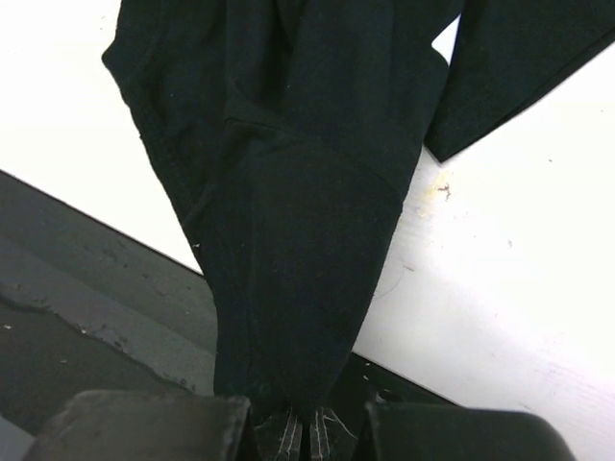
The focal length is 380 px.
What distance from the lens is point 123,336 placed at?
20.9 cm

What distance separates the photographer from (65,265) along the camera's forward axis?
0.22m

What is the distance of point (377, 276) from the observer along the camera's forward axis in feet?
0.60

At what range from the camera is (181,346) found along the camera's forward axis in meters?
0.21

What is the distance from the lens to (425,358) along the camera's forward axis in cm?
19.9

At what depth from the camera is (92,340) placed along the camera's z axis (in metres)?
0.21

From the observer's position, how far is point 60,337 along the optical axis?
0.21m

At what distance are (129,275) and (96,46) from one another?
0.14 m

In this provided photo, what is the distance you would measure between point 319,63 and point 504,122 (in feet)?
0.35

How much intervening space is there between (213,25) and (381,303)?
185 millimetres

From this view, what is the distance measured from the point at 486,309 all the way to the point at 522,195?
6.5cm

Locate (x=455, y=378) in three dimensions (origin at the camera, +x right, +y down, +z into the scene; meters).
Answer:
(0.078, 0.078, 0.197)

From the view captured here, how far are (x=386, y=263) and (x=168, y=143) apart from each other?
0.14 meters

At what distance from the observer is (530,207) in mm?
203

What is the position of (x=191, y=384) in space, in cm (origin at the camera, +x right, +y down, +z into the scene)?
(-6.2, 8.4, 20.4)

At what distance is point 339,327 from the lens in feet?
0.58

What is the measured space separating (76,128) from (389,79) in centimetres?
18.4

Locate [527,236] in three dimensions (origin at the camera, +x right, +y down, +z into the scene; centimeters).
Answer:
(11.9, 0.4, 20.2)
